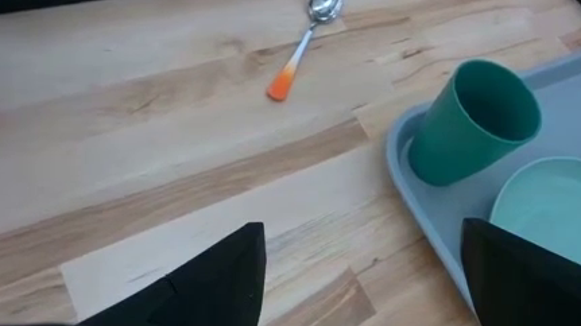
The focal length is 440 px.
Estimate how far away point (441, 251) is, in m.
0.353
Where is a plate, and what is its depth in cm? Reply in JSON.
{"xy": [570, 206], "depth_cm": 43.5}
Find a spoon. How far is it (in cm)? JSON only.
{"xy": [325, 3], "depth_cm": 46.5}
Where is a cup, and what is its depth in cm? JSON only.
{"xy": [487, 96], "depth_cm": 37.5}
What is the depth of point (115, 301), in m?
0.288
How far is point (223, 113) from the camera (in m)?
0.381
